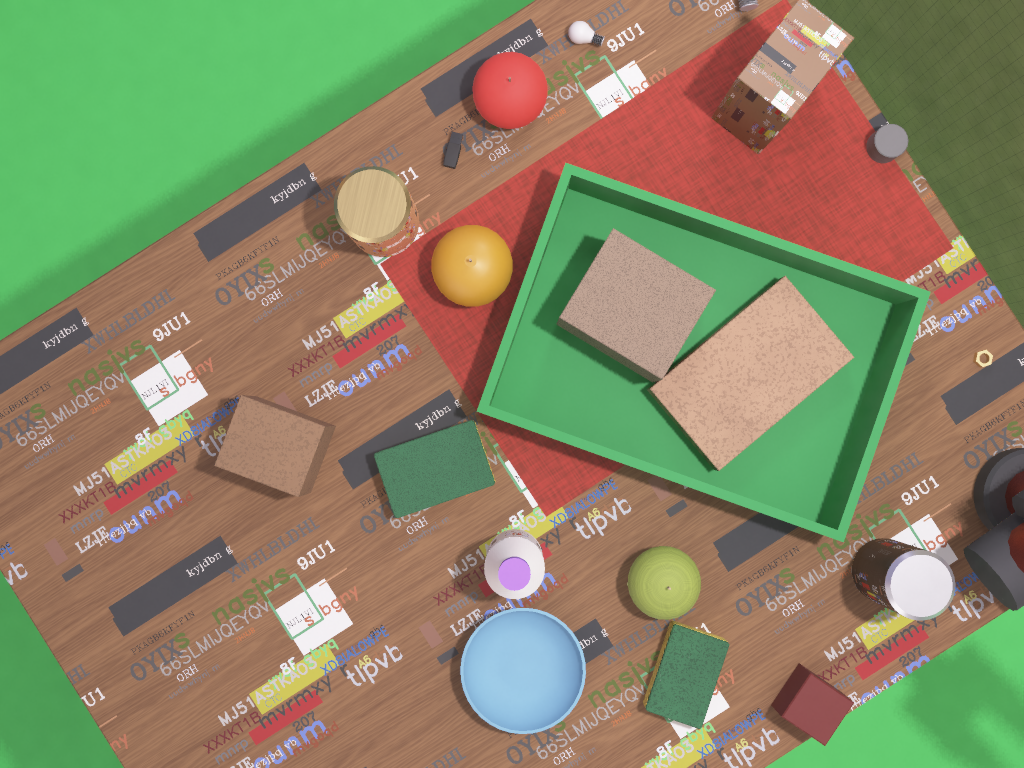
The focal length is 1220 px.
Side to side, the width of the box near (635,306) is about 5 in.
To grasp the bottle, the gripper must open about 2 in.
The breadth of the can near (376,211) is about 3 in.
